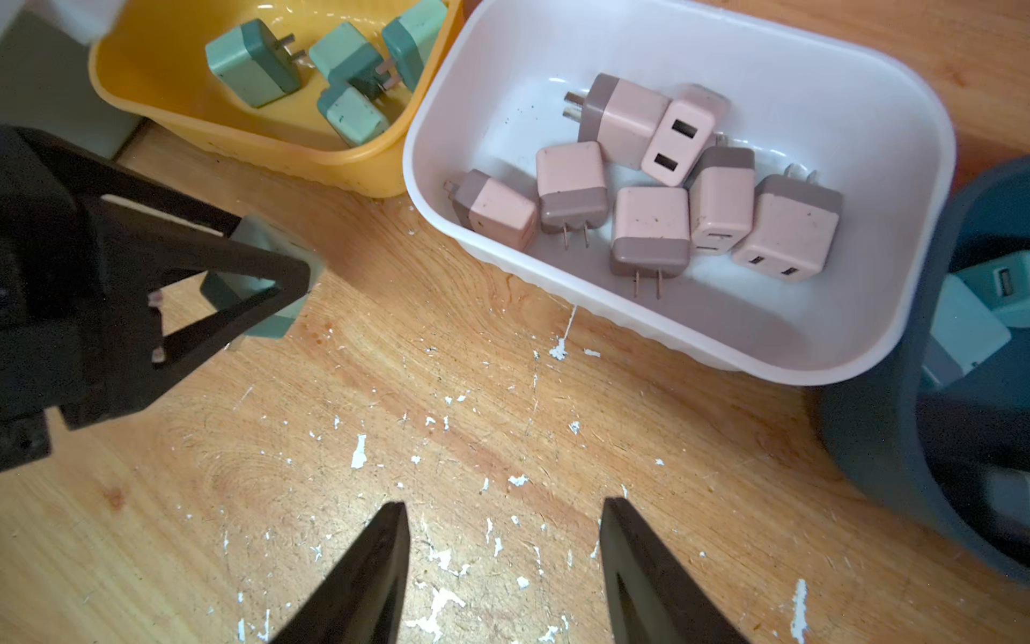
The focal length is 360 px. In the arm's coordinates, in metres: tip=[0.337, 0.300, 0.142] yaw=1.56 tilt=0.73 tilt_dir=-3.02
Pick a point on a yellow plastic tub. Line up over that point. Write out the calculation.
Yellow plastic tub: at (152, 74)
Spot straight below the gripper: (530, 462)
Error right in the picture: about -0.281 m
Error up in the picture: about 0.257 m
Picture right, in the arm's axes = (cos(yaw), sin(yaw)) = (cos(1.56), sin(1.56)) = (0.011, 1.000)
Picture up, in the arm's axes = (-sin(yaw), cos(yaw)) = (-1.000, 0.011)
Move = error right * picture right + error up * picture up = -0.281 * (0.011, 1.000) + 0.257 * (-1.000, 0.011) = (-0.260, -0.278) m
Goal = tip + move = (0.337, 0.300) + (-0.260, -0.278) = (0.077, 0.022) m
Distance to move = sqrt((-0.260)^2 + (-0.278)^2) = 0.381 m
Lined up to begin with (within 0.02 m)? 0.381 >= 0.02, so no
